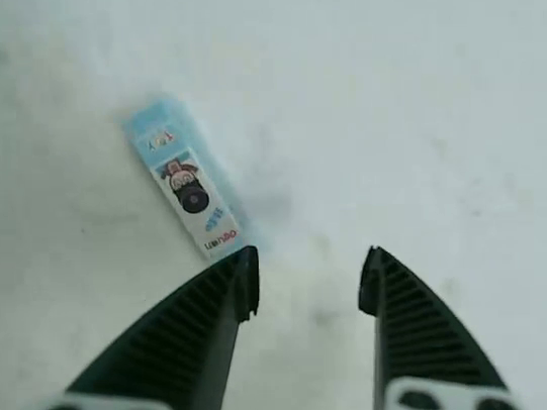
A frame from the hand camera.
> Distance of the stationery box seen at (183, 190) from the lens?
Approximately 14.9 cm.
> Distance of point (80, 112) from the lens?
Approximately 16.0 cm.
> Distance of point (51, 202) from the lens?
Approximately 16.9 cm.
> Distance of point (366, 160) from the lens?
Approximately 15.6 cm.
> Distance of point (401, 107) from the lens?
Approximately 15.1 cm.
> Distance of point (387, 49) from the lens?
Approximately 14.7 cm.
